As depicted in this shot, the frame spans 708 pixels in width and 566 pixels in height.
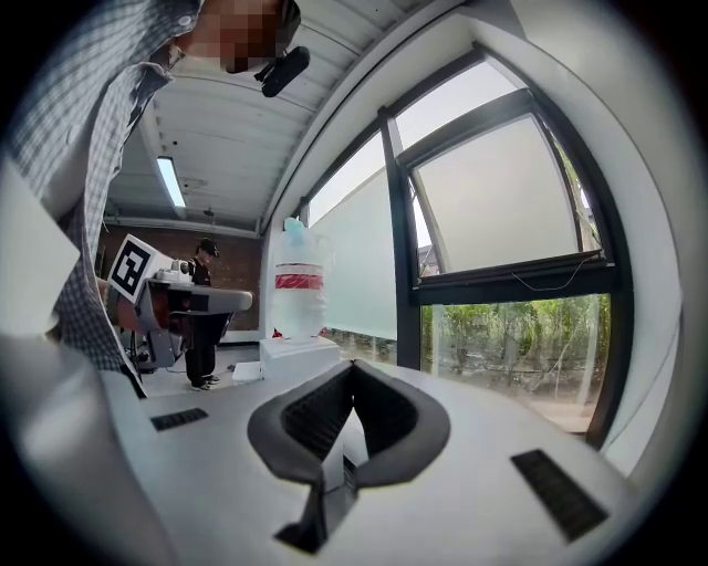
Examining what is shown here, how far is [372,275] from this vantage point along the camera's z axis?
3.834 ft

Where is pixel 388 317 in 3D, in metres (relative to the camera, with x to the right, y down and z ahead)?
(0.219, 0.227, 1.038)

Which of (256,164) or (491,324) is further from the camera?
(256,164)

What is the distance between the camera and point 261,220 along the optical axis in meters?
3.223

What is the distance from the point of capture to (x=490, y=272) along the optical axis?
0.531 m

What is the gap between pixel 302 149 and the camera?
1.512 meters

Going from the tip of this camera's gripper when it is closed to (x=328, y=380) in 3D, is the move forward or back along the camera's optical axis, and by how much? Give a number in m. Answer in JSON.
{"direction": "back", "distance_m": 0.025}

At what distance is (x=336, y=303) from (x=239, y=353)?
6.999 ft

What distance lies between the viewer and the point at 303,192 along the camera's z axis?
7.179ft

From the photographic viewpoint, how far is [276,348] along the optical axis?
55.8 centimetres

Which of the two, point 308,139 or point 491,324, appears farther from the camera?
point 308,139

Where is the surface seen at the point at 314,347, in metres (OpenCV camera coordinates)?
(-0.151, 0.250, 0.604)

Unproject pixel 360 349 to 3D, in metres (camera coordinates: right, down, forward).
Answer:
(0.045, 0.536, 1.267)

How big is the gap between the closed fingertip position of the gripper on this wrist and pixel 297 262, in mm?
569

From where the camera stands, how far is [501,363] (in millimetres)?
544

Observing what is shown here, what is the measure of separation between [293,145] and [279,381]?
7.530 feet

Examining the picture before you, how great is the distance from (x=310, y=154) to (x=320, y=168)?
250mm

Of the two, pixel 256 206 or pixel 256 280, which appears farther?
pixel 256 280

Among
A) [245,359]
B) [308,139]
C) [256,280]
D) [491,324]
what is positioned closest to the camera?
[491,324]

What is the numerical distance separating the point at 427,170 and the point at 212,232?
407.9 centimetres

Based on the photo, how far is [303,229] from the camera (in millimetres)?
652

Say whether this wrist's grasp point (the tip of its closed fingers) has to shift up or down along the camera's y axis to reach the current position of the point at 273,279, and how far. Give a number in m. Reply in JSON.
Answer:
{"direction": "up", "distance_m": 0.065}

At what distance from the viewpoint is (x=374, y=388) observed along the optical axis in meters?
0.081

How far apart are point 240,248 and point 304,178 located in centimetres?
239.4

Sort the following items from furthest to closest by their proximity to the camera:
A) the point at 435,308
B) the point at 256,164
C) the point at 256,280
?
the point at 256,280
the point at 256,164
the point at 435,308

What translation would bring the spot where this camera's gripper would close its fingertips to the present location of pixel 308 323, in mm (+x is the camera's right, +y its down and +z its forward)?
(-173, 107, 518)

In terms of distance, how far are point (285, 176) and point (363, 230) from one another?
5.004 ft
